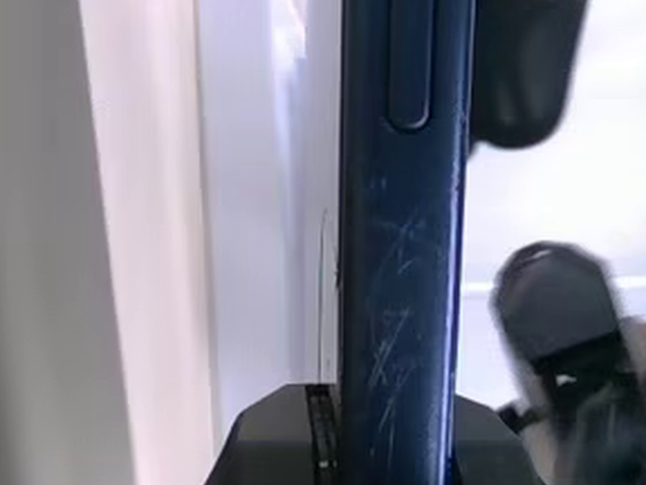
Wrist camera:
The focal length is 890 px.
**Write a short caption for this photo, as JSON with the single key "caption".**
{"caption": "Close-up of the scratched dark blue edge of what looks like a phone, with dark gripper fingers below"}

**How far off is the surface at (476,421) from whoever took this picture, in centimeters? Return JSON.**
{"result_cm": 8.2}

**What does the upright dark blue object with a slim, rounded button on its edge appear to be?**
It appears to be a phone seen from its side.

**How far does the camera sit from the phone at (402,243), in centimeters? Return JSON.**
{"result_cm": 6.8}

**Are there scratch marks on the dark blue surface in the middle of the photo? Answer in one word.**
Yes

